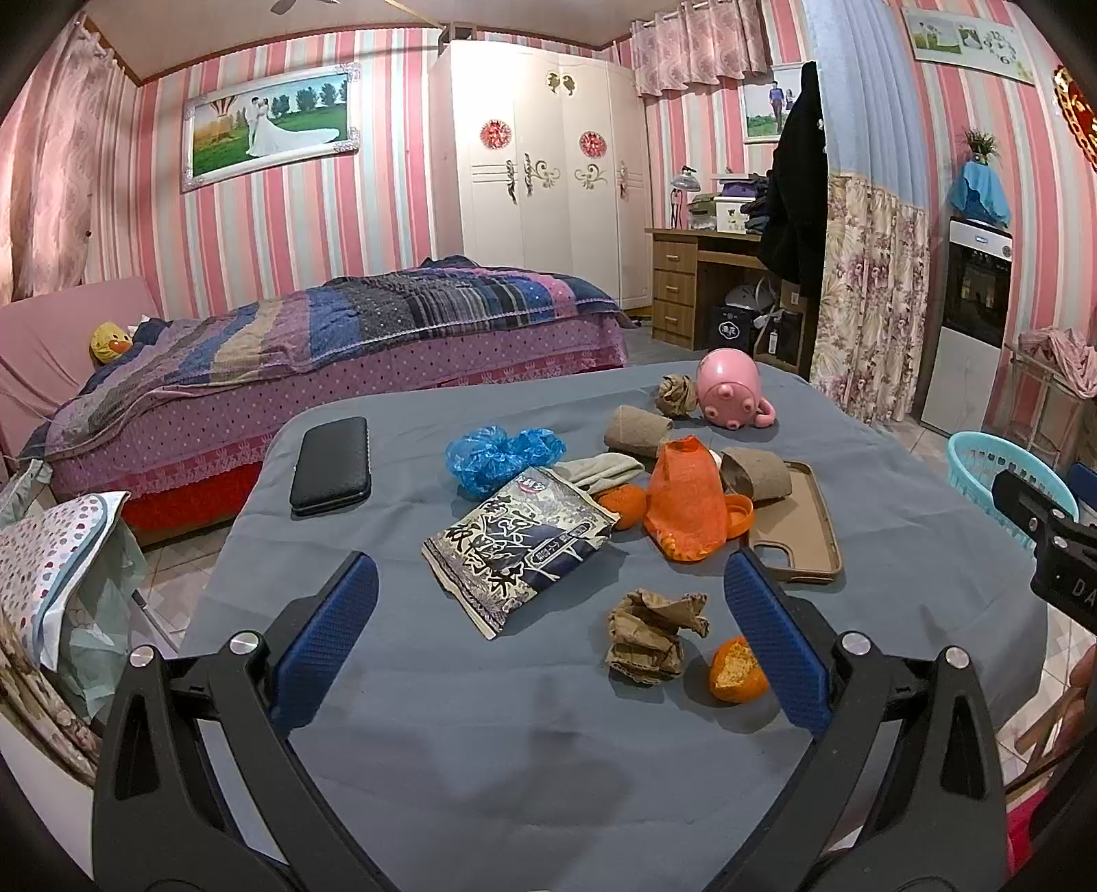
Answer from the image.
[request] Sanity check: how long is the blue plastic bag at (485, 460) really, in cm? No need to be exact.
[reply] Best guess, 9 centimeters.
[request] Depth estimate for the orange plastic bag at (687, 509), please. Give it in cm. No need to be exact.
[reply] About 30 centimeters.
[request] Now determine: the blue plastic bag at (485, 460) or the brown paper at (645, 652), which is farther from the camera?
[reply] The blue plastic bag, I'd say.
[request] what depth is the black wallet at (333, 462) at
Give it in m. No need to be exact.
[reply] Approximately 0.38 meters.
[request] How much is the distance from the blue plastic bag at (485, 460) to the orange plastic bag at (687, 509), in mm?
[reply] Roughly 162 millimeters.
